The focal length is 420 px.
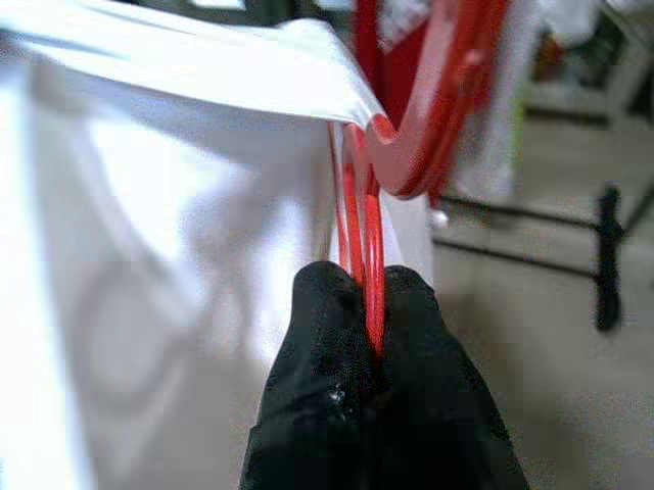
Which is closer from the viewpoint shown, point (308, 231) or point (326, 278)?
point (326, 278)

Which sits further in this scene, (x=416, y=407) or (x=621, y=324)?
(x=621, y=324)

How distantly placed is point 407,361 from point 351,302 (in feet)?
0.05

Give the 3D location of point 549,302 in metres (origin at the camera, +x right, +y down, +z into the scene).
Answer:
(0.469, 0.130, 0.869)

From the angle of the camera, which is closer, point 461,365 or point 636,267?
point 461,365

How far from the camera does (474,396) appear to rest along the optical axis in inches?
2.41

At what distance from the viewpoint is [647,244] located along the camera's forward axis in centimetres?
91.2

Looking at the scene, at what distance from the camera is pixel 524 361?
2.689ft

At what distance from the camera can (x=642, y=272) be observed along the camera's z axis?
87.8cm

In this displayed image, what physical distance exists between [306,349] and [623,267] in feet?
3.44

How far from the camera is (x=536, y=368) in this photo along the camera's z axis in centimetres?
81.2

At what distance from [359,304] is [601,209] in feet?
3.10

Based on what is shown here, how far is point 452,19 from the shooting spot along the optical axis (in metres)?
0.05

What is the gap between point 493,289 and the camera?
0.90 meters

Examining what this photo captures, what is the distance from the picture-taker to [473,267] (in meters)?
0.94

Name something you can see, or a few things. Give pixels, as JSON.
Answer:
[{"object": "red hanger", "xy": [410, 134]}]

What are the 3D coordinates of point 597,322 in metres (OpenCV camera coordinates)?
(0.540, 0.162, 0.822)

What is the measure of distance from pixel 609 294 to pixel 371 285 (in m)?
0.94
